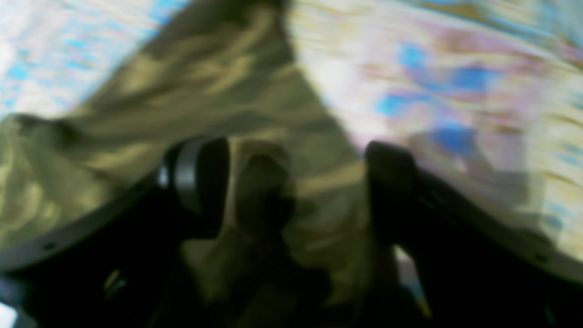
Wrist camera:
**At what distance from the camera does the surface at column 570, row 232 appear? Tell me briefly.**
About 3.4 inches from the camera.

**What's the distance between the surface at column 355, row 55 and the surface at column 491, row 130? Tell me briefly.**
About 2.9 inches.

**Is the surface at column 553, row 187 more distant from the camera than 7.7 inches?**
nope

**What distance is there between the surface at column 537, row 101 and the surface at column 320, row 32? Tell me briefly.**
4.2 inches or so.

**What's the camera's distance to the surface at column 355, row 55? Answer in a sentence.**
The surface at column 355, row 55 sits about 5.3 inches away.

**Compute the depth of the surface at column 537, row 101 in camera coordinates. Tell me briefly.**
4.0 inches from the camera.

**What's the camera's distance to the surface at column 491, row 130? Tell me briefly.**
Estimated at 4.1 inches.

